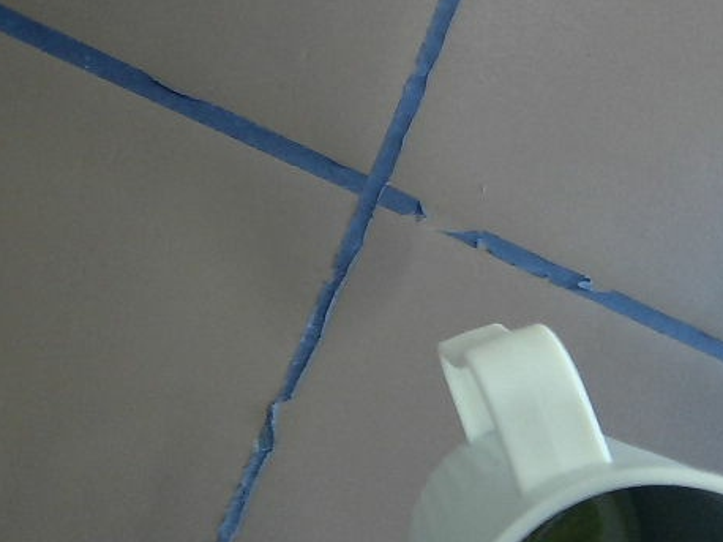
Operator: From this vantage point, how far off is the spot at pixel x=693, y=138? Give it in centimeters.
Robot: ~38.4 cm
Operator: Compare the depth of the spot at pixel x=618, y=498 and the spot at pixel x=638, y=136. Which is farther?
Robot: the spot at pixel x=638, y=136
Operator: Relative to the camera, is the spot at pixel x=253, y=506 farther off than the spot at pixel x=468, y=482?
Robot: yes
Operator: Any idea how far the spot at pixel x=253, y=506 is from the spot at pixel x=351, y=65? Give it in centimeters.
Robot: ~20.3 cm
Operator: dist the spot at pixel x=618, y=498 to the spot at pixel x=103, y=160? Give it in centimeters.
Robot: ~23.3 cm
